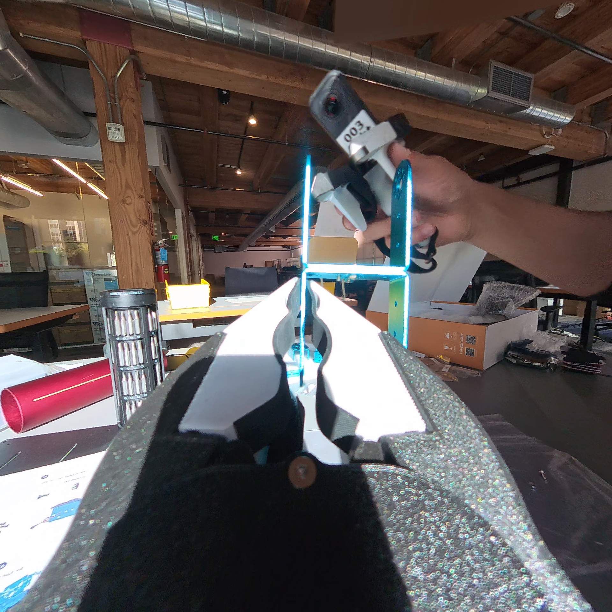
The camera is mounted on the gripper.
[request] Compared to the red tube @ (x=56, y=397), how much farther from the lens is the spot at (x=77, y=201)?
[reply] Roughly 10.1 feet.
[request] How far is the open orange box @ (x=463, y=334) from where the picture was taken?
[reply] Around 1.6 feet.
[request] Given the spot at (x=109, y=72) and the spot at (x=4, y=314), return the one farther from the camera.
[reply] The spot at (x=109, y=72) is further away.
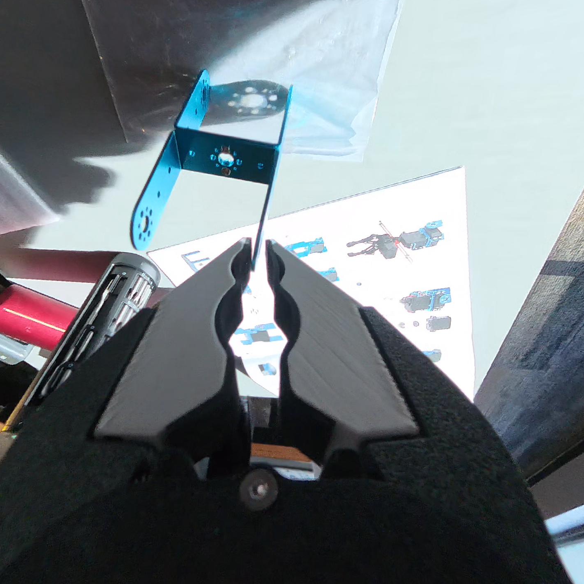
[request] How far is the red cylinder @ (x=26, y=320) from where the picture was taken?
[reply] Around 1.2 feet.
[request] Given the pale table @ (x=531, y=71) and the spot at (x=125, y=224), return the one farther from the camera.
[reply] The spot at (x=125, y=224) is further away.
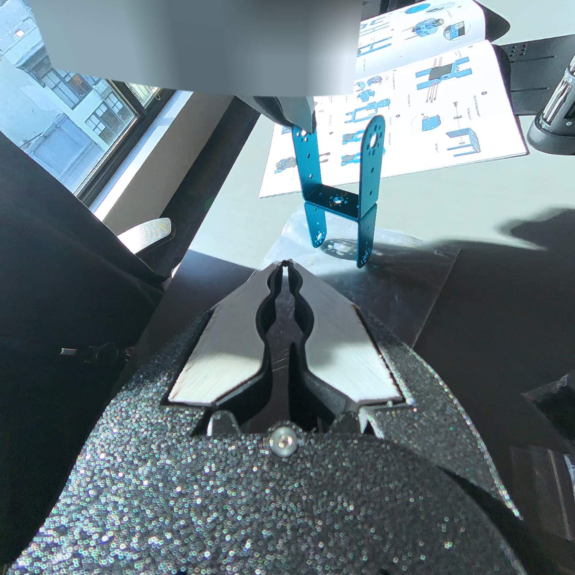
[request] How far is the open instruction booklet @ (x=420, y=109) from where the picture was taken?
[reply] Around 1.0 feet.
[request] Given the spot at (x=22, y=409) and the bracket @ (x=337, y=199), return the one farther from the camera.
[reply] The spot at (x=22, y=409) is further away.
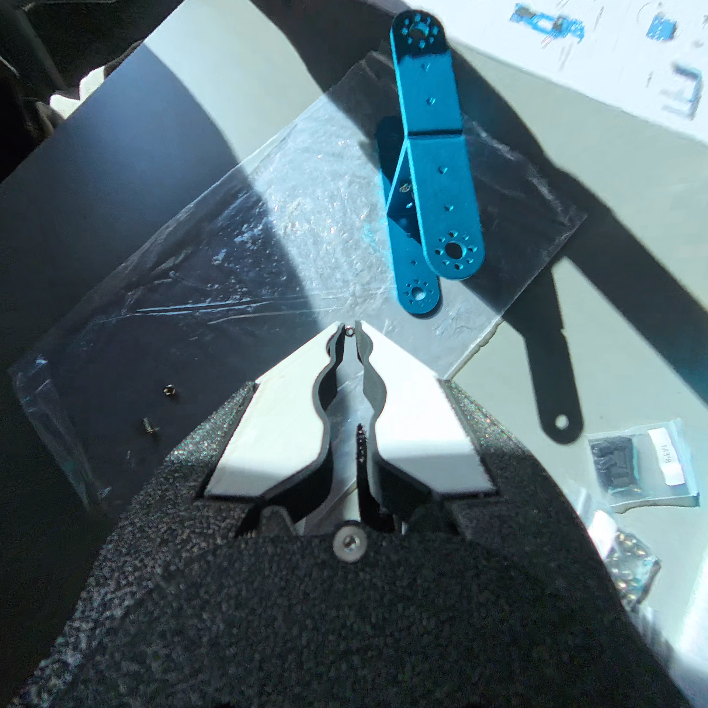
[request] How far is the spot at (x=27, y=209) from where the picture was taken?
[reply] Around 0.6 feet.
[request] Given the blue bracket @ (x=433, y=160) and the spot at (x=23, y=96), return the one farther from the camera.
[reply] The spot at (x=23, y=96) is further away.
